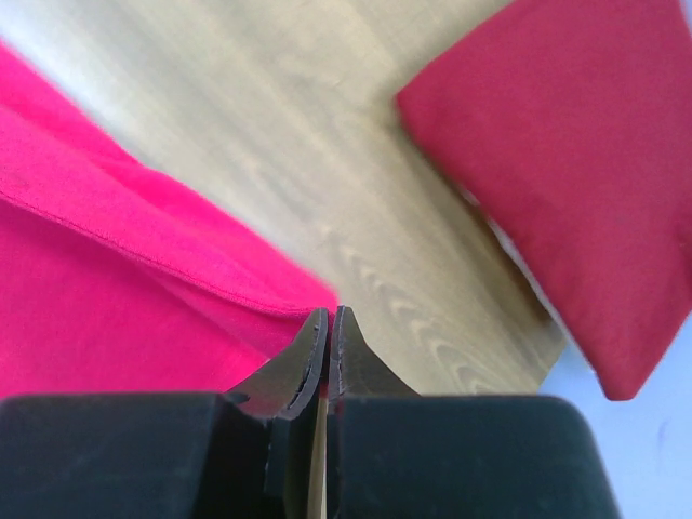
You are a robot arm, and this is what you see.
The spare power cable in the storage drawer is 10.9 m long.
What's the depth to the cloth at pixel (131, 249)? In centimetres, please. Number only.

18.4

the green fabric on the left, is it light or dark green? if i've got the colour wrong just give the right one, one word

Pink

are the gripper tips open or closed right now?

closed, tips together

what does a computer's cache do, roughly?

It keeps recently or often used data somewhere fast so it can be fetched again quickly.

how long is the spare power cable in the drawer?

The spare power cable is 10.9 m long.

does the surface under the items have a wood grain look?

yes, it does

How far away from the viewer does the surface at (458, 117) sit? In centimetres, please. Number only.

25.4

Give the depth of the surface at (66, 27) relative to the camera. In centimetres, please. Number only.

20.8

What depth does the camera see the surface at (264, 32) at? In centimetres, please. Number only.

25.1

